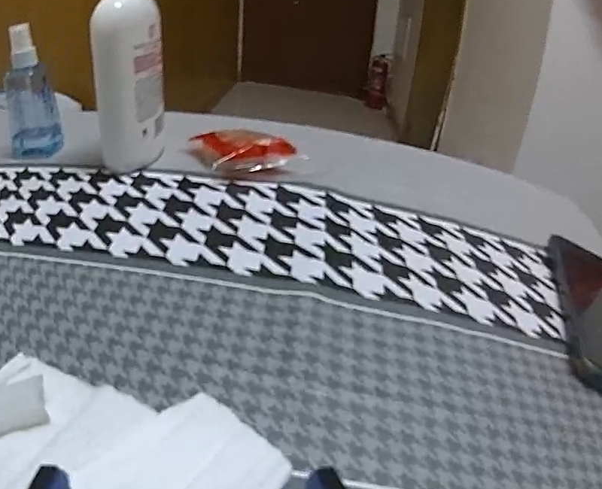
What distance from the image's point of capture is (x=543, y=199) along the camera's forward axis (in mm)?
461

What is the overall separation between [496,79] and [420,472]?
1537 mm

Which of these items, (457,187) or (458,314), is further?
(457,187)

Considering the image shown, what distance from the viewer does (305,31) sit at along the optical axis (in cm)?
350.6

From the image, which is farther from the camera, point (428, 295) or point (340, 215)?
point (340, 215)

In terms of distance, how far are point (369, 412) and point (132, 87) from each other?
269 mm

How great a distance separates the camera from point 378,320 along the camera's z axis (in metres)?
0.24

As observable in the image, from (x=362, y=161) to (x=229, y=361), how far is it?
27.5 cm

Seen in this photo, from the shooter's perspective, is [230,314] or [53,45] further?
[53,45]

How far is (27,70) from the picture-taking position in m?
0.33

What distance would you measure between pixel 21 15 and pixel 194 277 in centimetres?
145.4

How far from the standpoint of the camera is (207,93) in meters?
2.83

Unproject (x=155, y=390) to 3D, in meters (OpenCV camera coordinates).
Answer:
(-0.060, 0.060, 0.177)

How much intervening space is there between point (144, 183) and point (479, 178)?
12.88 inches

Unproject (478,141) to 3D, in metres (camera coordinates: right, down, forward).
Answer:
(0.644, -0.392, 1.550)

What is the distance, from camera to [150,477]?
14.2cm

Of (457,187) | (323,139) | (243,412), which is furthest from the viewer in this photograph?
(323,139)

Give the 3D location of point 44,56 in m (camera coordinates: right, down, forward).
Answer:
(-0.767, -0.669, 1.256)

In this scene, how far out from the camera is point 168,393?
176 mm

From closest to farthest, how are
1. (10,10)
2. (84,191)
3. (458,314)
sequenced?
(458,314) → (84,191) → (10,10)

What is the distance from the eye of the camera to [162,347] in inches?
7.78

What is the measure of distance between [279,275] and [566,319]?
0.20 m

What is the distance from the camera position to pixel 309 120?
3.02m
